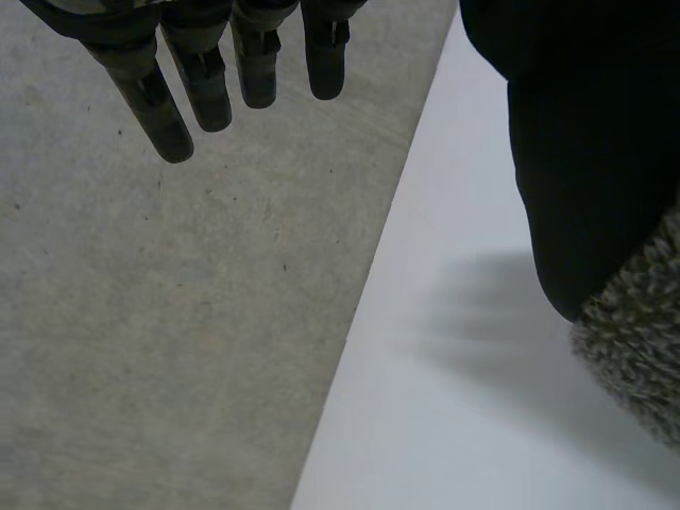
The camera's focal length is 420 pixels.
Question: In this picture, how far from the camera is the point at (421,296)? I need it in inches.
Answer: Around 14.8 in

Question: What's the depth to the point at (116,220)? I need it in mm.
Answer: Around 438 mm

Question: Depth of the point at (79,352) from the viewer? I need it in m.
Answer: Around 0.423 m

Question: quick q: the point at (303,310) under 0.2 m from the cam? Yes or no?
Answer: No

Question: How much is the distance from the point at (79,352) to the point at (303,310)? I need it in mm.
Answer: Around 237 mm

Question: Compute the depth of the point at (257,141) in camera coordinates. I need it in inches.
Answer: Around 19.2 in

